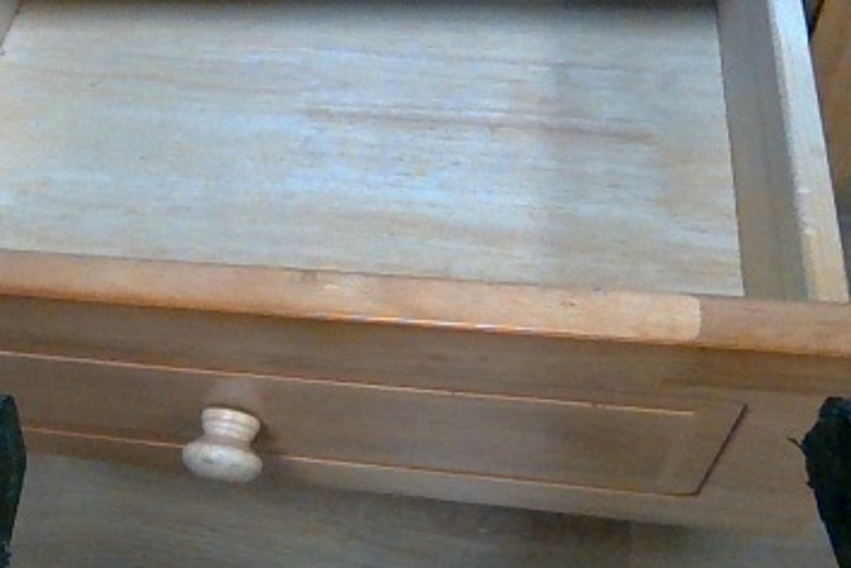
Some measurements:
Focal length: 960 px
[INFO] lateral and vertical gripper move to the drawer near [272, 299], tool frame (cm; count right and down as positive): -2.0, 7.2
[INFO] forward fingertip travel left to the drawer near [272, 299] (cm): 12.2
